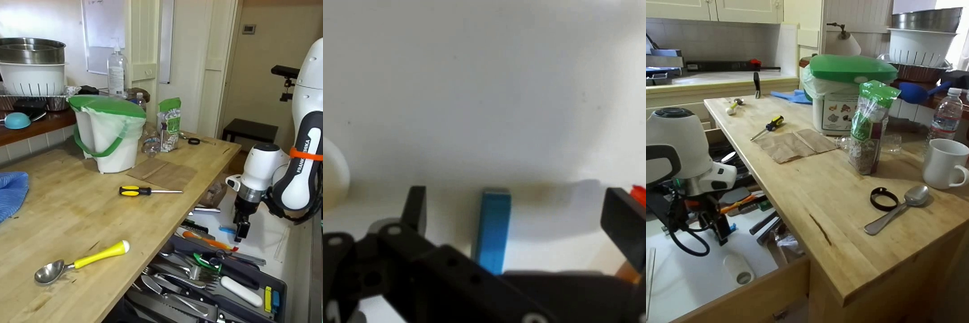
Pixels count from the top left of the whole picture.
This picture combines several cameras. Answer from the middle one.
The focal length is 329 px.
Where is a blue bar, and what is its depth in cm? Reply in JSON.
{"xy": [493, 228], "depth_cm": 16.6}
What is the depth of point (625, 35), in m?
0.137
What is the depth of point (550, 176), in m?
0.164
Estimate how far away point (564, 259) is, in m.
0.185
